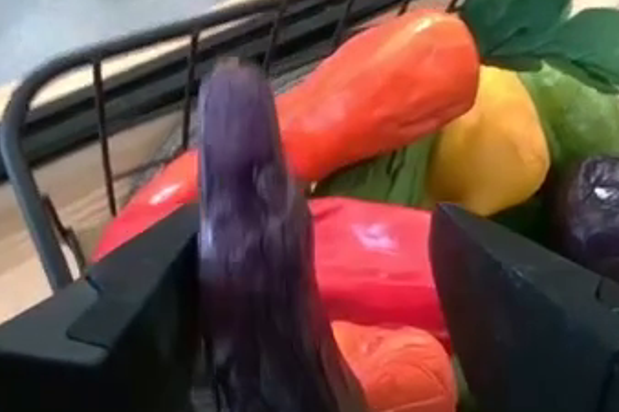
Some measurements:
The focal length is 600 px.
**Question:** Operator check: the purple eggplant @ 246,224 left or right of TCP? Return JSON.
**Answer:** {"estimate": "left"}

